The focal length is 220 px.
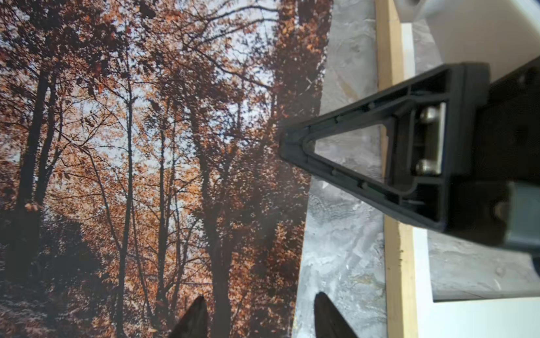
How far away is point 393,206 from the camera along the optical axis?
10.1cm

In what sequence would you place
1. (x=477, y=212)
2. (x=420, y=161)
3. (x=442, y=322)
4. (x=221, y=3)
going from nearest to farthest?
(x=477, y=212)
(x=420, y=161)
(x=221, y=3)
(x=442, y=322)

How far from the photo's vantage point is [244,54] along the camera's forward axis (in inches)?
5.17

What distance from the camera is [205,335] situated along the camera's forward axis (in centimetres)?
8.4

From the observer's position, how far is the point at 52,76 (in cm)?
13.8

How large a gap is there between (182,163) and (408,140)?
12.3cm

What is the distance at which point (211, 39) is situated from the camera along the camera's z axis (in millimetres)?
132

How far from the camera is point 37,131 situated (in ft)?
0.458

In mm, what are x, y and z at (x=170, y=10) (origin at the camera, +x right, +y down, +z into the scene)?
(-61, -89, 135)

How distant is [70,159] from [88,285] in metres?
0.081

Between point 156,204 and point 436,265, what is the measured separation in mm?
274

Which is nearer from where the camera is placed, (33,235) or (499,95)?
(499,95)

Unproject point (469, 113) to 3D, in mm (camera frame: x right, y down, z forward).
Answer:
(80, -21, 93)

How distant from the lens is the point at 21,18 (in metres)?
0.138

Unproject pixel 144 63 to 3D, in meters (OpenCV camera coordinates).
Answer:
(-0.077, -0.060, 0.135)

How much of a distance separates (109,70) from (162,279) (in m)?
0.130

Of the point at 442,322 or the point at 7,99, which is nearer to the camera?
the point at 7,99

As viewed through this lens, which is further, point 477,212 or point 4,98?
point 4,98

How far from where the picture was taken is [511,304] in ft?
0.789

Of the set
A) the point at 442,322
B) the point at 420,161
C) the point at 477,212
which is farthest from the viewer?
the point at 442,322

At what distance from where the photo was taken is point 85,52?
13.7 centimetres

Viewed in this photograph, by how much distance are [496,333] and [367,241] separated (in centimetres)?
16.8

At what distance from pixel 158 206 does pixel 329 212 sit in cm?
15.4
